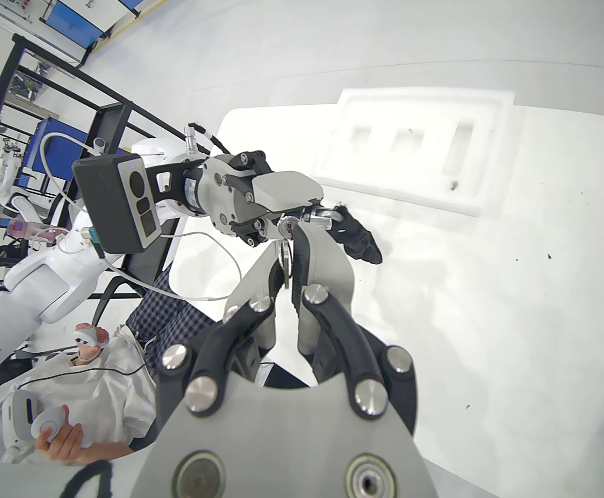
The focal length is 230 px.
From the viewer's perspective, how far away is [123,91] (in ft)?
8.775

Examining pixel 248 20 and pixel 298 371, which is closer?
pixel 298 371

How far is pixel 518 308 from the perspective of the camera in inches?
12.22

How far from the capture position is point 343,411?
0.183 ft

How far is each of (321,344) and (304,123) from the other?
57.3 centimetres

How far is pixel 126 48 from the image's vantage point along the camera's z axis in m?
2.982

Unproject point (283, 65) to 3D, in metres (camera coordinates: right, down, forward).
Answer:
(-0.058, -1.165, 1.455)

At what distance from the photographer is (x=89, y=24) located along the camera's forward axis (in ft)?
10.698

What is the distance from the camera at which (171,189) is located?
239mm

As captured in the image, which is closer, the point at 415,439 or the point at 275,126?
the point at 415,439

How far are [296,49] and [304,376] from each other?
1.813 meters

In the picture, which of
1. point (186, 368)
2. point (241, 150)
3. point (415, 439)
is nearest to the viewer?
point (186, 368)

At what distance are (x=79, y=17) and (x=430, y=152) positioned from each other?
18.693ft

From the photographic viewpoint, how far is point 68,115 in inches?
128.34

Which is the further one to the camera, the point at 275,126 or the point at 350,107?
the point at 275,126

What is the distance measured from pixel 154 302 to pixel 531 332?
37.50 inches

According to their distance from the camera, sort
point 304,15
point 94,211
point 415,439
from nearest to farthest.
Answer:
point 94,211, point 415,439, point 304,15

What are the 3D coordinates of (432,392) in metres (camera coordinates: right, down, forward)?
(0.226, 0.244, 0.345)

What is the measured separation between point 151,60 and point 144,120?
983mm

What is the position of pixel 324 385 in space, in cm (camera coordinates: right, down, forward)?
(0.9, 4.1, 6.3)

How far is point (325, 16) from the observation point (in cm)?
136.0

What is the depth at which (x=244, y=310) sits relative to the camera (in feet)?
0.273

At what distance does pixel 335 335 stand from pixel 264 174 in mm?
135
